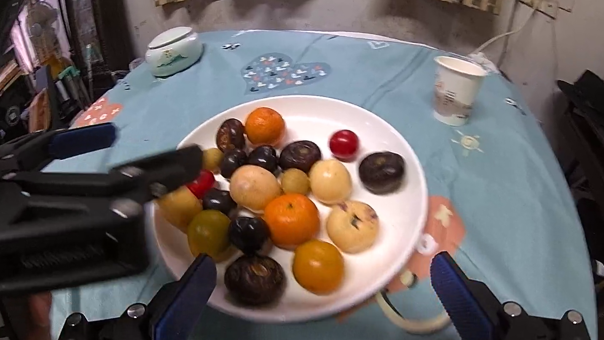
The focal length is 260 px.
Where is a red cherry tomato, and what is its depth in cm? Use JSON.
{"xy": [343, 142], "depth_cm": 26.0}
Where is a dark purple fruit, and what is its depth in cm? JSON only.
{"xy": [254, 279], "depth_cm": 16.3}
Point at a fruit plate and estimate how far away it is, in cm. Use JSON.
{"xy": [312, 118], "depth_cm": 30.5}
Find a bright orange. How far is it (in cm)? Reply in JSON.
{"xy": [291, 215], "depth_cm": 19.1}
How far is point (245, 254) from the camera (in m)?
0.181
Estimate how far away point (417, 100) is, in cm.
36.7
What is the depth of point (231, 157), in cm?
24.4
